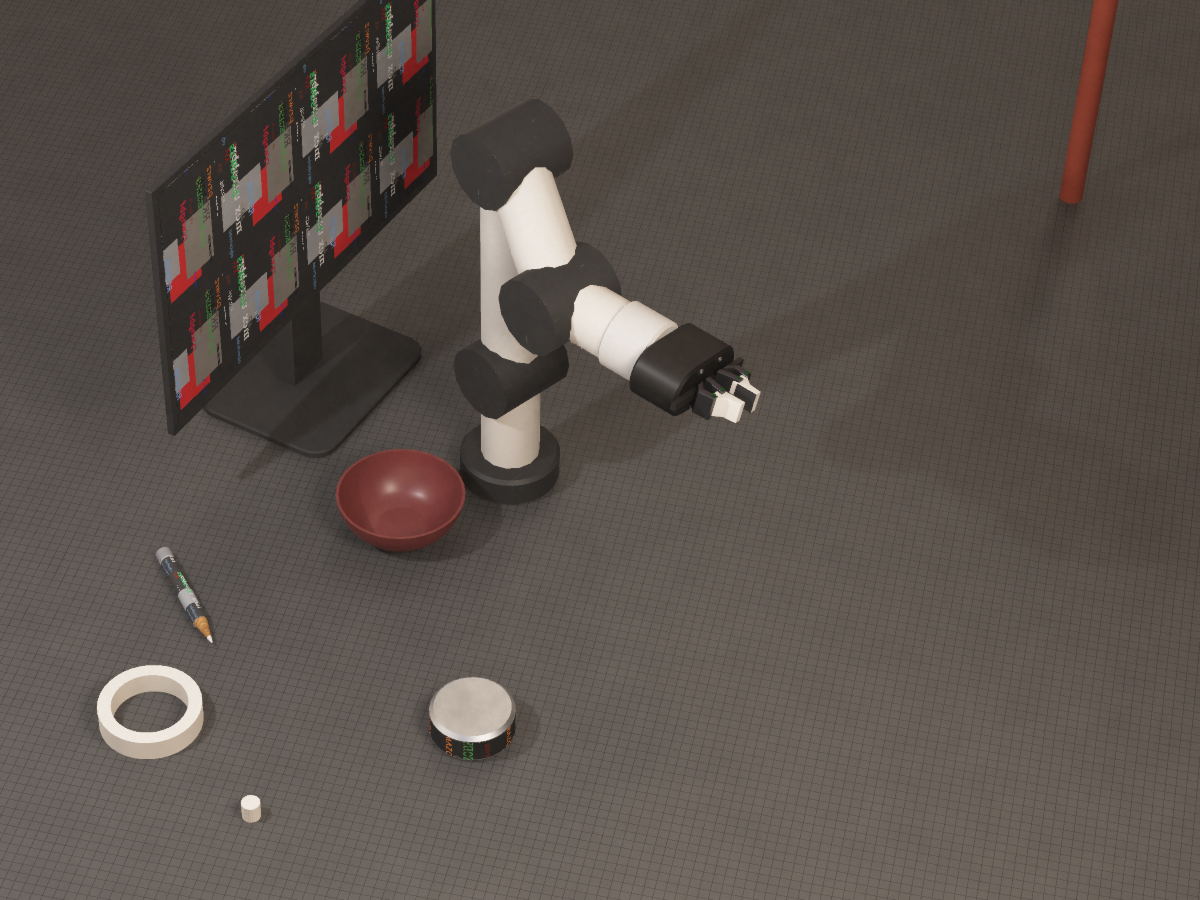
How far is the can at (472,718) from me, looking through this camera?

The depth of the can at (472,718) is 9.3 feet.

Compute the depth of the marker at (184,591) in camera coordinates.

From the viewpoint of this photo, the marker at (184,591) is 9.8 feet away.

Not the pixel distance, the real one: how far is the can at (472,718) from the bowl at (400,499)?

The actual distance between the can at (472,718) and the bowl at (400,499) is close to 1.1 feet.

